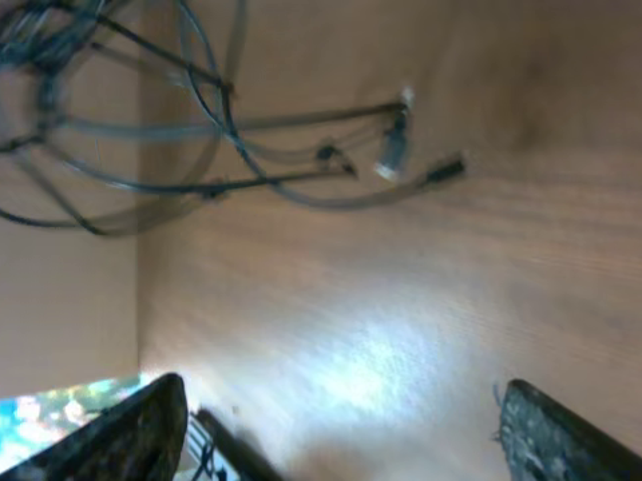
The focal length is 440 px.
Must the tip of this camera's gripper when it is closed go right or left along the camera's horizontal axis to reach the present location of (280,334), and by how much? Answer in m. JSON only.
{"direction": "left", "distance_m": 0.049}

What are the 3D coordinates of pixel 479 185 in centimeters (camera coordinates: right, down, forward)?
(10.2, -3.6, 27.2)

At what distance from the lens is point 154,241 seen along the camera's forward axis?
0.829 m

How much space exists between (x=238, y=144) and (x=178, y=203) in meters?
0.230

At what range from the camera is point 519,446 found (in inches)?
3.25

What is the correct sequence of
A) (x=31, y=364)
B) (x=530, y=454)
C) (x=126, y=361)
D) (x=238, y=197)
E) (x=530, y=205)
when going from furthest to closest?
(x=126, y=361) → (x=31, y=364) → (x=238, y=197) → (x=530, y=205) → (x=530, y=454)

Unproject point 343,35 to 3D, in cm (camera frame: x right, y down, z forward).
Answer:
(2.0, -18.0, 37.8)

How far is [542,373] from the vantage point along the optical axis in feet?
0.795

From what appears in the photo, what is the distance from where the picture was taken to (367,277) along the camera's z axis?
1.181ft

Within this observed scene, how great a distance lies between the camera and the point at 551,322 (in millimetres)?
237

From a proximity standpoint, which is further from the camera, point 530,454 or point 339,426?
point 339,426

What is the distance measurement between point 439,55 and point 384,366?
23.8 centimetres

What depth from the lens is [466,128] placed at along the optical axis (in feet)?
0.914

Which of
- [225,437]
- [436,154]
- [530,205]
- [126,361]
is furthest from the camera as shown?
[126,361]

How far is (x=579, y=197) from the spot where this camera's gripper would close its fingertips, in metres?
0.194

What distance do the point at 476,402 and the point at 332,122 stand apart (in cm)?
25.9

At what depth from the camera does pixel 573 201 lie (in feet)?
0.740

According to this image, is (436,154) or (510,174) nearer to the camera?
(510,174)

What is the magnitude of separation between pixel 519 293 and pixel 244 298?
360mm

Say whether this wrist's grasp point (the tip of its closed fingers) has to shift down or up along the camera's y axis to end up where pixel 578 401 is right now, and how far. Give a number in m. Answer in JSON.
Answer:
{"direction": "down", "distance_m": 0.053}

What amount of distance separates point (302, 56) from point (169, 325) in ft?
1.770

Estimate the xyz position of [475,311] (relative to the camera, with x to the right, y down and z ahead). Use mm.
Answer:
(101, 47, 277)

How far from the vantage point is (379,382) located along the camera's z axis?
0.352m

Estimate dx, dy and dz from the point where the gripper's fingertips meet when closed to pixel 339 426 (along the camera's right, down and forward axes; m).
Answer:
(0.011, 0.136, 0.302)

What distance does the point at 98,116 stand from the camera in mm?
860

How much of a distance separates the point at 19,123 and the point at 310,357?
714mm
